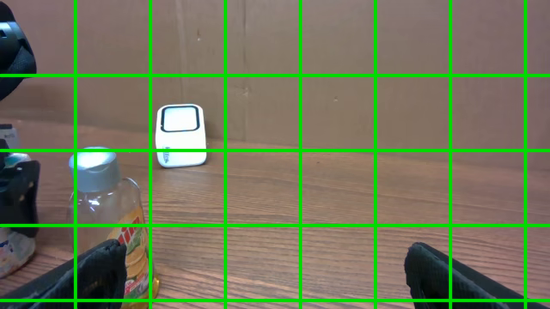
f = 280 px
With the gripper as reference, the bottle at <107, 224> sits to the left.
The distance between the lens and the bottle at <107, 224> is 8.5 inches.
